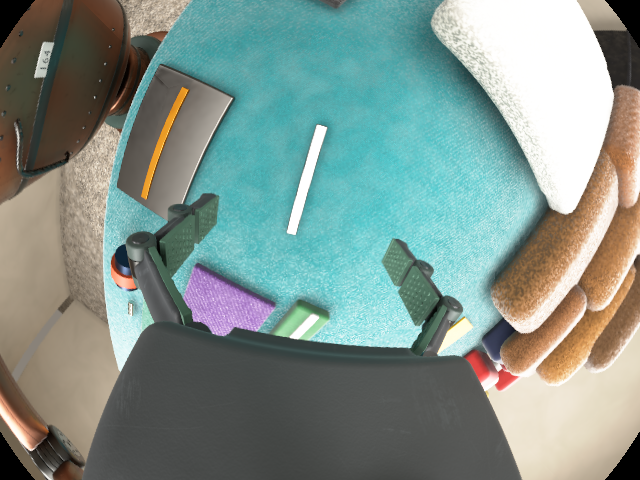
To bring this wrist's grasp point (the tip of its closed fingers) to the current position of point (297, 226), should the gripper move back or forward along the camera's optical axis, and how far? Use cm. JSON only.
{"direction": "forward", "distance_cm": 19.1}

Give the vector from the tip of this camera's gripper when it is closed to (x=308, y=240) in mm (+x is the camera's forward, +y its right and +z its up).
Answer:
(213, -9, -8)

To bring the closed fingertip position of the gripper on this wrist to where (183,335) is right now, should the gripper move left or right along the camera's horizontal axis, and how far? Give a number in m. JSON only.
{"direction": "left", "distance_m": 0.018}

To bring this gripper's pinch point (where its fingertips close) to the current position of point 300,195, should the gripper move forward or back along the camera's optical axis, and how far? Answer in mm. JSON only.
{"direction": "forward", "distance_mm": 167}

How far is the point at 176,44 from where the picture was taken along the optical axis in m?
0.206

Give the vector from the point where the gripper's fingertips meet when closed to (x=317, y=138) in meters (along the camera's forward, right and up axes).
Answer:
(0.129, 0.007, 0.138)

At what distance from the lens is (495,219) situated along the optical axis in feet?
1.263

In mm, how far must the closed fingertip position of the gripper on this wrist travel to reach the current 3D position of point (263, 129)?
210

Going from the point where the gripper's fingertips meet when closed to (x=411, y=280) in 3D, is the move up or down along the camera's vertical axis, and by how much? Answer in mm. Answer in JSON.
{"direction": "down", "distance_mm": 34}

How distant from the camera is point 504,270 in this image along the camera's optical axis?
0.420 m

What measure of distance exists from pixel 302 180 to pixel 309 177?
0.011m

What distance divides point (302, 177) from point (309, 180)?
1.1cm

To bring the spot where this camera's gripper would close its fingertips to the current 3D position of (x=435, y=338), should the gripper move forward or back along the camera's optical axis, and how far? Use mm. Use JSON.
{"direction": "back", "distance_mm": 87}

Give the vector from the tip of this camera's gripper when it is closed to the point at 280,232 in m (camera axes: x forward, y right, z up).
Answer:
(0.202, -0.055, 0.005)

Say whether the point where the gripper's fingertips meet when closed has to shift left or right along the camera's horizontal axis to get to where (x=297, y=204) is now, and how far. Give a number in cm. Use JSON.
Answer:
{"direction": "left", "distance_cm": 2.4}

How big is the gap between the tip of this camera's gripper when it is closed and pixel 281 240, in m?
0.217

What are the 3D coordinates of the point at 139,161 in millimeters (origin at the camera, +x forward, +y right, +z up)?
(280, -308, 134)

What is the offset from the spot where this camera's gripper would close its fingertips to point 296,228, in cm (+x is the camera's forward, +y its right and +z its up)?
(19.2, -2.7, 1.1)

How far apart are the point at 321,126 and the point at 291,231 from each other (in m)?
0.171

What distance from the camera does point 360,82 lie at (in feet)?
0.878
